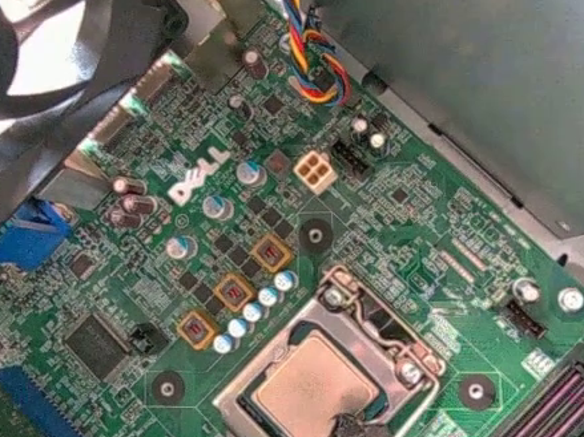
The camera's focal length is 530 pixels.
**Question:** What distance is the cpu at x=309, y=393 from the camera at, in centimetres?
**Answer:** ~17.5 centimetres

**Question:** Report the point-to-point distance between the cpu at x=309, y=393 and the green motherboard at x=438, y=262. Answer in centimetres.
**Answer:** ~6.3 centimetres

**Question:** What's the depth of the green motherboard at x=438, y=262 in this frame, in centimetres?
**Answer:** ~17.9 centimetres

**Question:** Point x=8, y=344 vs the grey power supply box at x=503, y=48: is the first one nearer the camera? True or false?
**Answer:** false

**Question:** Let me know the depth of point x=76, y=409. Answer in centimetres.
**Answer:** ~19.5 centimetres

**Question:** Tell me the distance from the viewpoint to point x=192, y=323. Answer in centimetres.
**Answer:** ~18.4 centimetres

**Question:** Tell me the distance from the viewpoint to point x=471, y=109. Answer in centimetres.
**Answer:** ~15.2 centimetres

